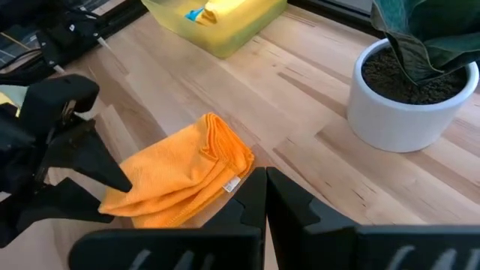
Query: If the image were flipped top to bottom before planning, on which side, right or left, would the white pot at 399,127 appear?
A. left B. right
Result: B.
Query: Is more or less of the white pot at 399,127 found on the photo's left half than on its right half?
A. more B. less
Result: B.
